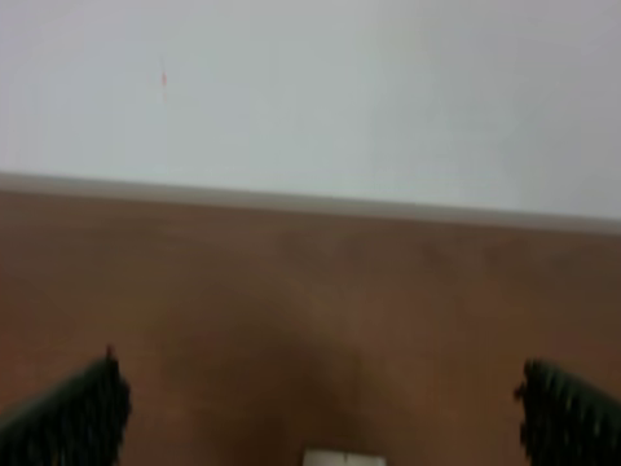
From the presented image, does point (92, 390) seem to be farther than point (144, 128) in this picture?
No

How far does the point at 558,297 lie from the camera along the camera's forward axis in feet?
1.771

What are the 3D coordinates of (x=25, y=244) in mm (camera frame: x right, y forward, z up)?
(-371, 567, -14)

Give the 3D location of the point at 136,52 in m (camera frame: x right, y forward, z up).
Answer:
(-0.216, 0.534, 0.225)

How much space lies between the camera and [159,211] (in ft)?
2.081

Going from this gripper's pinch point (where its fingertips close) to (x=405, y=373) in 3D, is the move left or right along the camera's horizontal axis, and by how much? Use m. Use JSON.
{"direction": "right", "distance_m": 0.097}

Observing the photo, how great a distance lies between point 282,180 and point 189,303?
9.18 inches

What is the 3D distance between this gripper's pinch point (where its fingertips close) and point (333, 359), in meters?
0.372

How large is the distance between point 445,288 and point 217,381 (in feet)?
0.994

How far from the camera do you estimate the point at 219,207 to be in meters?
0.651

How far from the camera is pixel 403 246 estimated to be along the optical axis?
1.977ft

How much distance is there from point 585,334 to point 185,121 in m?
0.587

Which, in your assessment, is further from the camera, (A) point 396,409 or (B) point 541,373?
(A) point 396,409

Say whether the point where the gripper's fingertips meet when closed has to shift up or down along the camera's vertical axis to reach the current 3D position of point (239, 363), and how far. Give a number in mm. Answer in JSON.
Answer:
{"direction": "down", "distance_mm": 102}

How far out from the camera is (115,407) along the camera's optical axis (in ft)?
0.295

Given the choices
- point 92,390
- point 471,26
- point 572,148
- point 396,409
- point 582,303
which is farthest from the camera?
point 572,148

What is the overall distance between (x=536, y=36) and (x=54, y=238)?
2.196 ft

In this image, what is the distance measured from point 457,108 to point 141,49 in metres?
0.411

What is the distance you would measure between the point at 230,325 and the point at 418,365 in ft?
0.697

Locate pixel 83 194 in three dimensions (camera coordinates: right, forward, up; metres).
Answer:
(-0.345, 0.659, 0.058)

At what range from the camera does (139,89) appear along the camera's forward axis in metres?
0.563

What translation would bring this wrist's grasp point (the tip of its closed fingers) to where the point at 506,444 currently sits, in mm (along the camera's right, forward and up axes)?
(182, 292, -168)

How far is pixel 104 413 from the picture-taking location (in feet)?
0.279

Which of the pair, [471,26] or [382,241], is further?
[382,241]

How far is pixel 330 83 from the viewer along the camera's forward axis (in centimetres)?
54.3

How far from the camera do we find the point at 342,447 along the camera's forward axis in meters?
0.381

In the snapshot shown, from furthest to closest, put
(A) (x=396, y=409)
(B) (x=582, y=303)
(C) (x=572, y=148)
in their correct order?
(C) (x=572, y=148) > (B) (x=582, y=303) > (A) (x=396, y=409)
